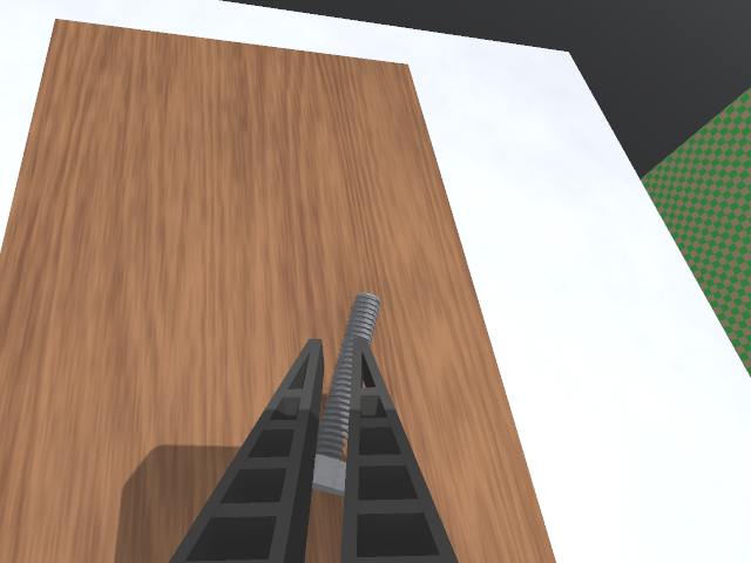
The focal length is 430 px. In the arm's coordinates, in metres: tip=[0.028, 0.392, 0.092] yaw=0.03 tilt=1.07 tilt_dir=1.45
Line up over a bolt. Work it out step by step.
Bolt: at (339, 400)
Going straight down, the gripper lands at: (306, 406)
Gap right in the picture ≈ 0.010 m
Gap up in the picture ≈ 0.000 m
Picture right, in the arm's axes = (cos(yaw), sin(yaw)) = (cos(0.03), sin(0.03)) = (1.000, 0.030)
Picture up, in the arm's axes = (-sin(yaw), cos(yaw)) = (-0.030, 1.000)
Move = gap right × picture right + gap up × picture up = 0.010 × (1.000, 0.030) + 0.000 × (-0.030, 1.000) = (0.010, 0.000) m
Target = tip + move = (0.028, 0.392) + (0.010, 0.000) = (0.038, 0.392) m
Length of the move = √(0.010² + 0.000²) = 0.010 m
Lined up before the move (within 0.02 m)? 0.010 < 0.02, so yes
